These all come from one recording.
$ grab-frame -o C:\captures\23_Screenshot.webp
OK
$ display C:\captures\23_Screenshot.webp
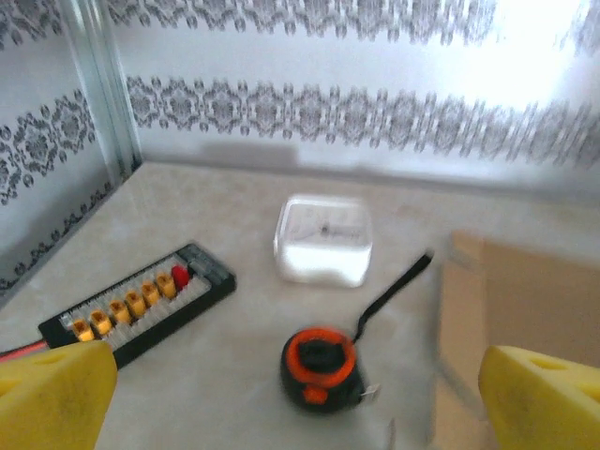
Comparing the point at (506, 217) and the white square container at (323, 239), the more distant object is the point at (506, 217).
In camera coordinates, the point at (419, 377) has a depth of 0.27 m.
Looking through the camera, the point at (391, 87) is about 0.45 m away.
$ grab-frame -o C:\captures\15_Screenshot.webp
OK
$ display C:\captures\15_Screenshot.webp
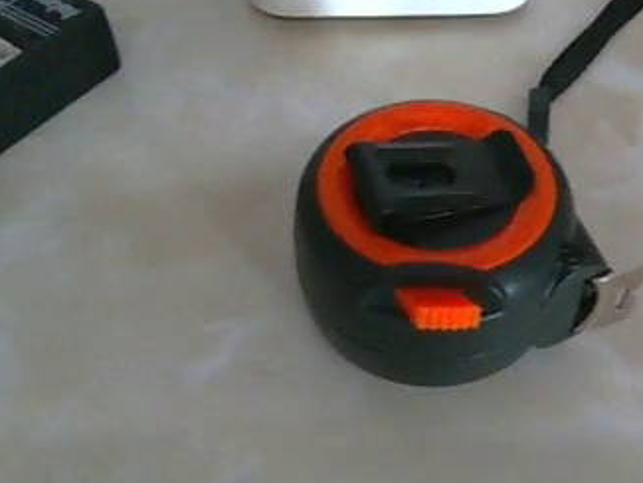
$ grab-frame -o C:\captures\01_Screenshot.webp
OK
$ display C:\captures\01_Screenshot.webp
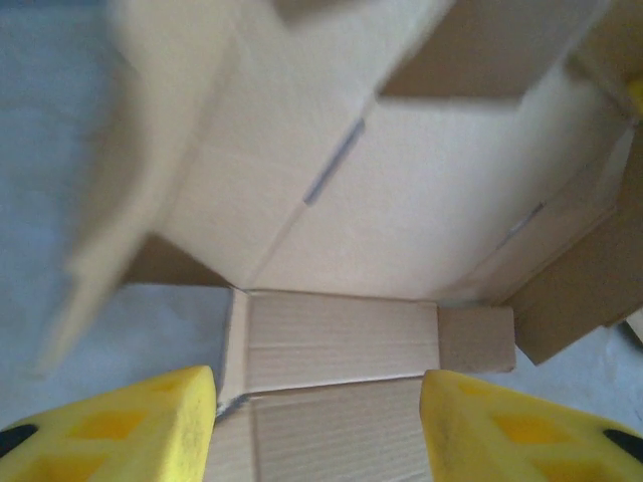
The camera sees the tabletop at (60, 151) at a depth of 0.24 m.
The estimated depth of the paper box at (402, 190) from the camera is 0.18 m.
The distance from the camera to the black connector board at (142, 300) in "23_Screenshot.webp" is 0.30 m.
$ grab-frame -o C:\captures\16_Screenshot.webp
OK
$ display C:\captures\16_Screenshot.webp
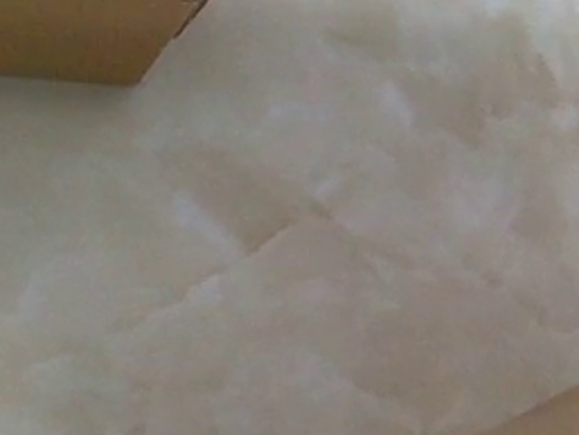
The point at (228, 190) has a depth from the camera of 0.26 m.
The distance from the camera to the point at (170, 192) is 0.25 m.
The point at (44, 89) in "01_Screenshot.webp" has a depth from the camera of 0.25 m.
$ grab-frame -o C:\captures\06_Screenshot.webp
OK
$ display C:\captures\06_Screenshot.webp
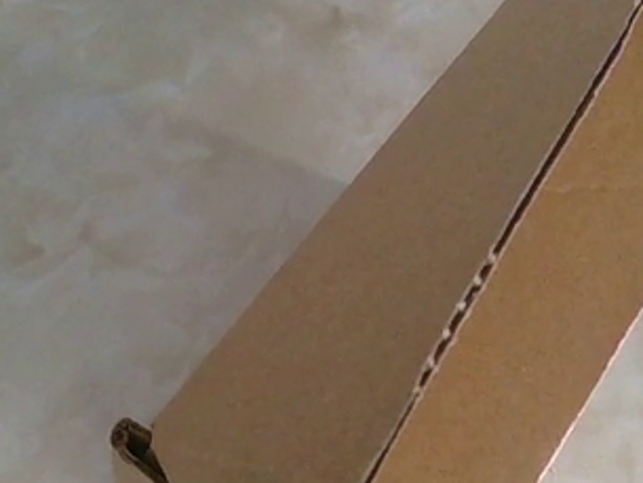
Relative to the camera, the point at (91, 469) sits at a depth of 0.25 m.
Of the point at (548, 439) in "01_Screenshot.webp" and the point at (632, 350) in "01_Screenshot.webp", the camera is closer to the point at (548, 439) in "01_Screenshot.webp".
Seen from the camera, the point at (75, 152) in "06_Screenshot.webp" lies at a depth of 0.29 m.
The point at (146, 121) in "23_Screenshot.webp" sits 0.53 m from the camera.
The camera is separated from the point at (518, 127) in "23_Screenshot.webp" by 0.46 m.
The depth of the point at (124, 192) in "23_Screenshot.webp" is 0.46 m.
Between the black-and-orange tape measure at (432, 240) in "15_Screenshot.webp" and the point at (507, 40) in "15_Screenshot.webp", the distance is 0.11 m.
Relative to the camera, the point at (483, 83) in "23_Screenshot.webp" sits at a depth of 0.43 m.
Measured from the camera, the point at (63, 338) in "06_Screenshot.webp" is 0.26 m away.
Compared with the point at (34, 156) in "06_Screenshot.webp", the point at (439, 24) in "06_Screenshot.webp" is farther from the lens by 0.07 m.
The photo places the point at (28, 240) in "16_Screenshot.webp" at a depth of 0.23 m.
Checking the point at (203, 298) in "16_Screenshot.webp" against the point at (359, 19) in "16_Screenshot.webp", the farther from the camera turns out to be the point at (359, 19) in "16_Screenshot.webp".
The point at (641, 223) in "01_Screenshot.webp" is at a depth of 0.21 m.
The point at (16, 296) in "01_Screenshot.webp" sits 0.20 m from the camera.
